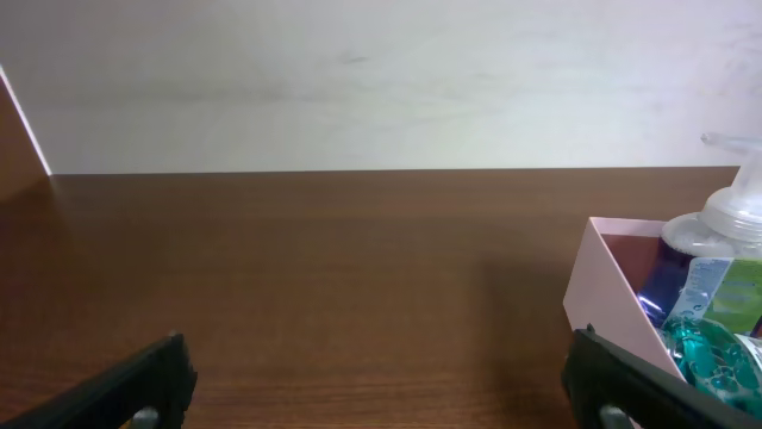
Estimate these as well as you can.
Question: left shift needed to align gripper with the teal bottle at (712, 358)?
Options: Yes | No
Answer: No

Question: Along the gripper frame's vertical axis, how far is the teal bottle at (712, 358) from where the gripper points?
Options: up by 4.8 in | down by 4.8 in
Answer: down by 4.8 in

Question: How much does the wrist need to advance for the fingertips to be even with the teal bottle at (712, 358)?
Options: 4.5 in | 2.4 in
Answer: 4.5 in

